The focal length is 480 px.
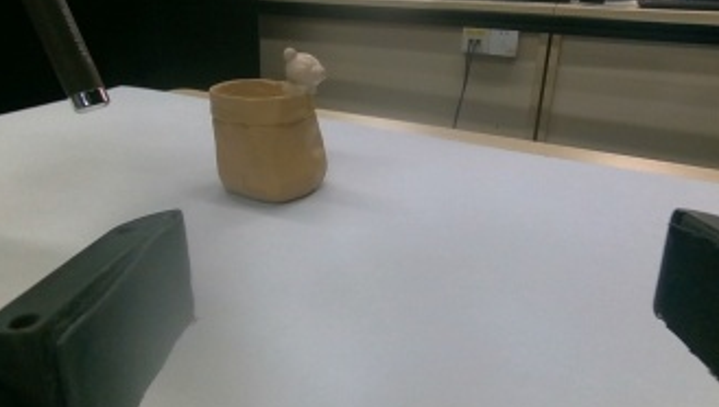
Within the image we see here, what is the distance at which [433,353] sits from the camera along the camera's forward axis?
216mm

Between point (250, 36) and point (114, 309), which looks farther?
point (250, 36)

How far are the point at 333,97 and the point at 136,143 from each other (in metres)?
1.323

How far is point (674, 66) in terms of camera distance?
1258mm

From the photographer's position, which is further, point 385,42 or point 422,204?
point 385,42

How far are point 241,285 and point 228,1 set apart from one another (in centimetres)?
134.6

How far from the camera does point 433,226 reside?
0.321m

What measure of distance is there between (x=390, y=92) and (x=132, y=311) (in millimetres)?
1631

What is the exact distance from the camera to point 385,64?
5.279ft

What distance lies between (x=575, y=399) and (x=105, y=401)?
18.4 cm

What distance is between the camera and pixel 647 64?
4.221 ft

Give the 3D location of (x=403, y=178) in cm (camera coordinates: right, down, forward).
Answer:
(3.7, -2.1, 39.4)

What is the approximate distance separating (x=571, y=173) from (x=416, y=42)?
123.9cm

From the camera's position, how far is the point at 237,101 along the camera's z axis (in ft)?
1.072

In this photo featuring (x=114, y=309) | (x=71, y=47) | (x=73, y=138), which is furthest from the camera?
(x=73, y=138)

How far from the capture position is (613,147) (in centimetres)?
141.9

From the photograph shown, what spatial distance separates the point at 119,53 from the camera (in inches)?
47.57

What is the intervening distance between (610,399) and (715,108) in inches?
55.80

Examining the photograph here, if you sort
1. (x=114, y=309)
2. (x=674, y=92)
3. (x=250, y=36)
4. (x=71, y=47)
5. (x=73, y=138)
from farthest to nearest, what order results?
(x=250, y=36)
(x=674, y=92)
(x=73, y=138)
(x=71, y=47)
(x=114, y=309)

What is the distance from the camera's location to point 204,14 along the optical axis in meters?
1.377

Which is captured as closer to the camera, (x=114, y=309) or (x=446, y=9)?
(x=114, y=309)

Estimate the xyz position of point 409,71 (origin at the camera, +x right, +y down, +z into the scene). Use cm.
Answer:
(17.1, -44.5, 158.1)

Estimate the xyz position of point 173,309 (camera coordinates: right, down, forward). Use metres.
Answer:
(-0.031, 0.018, 0.082)
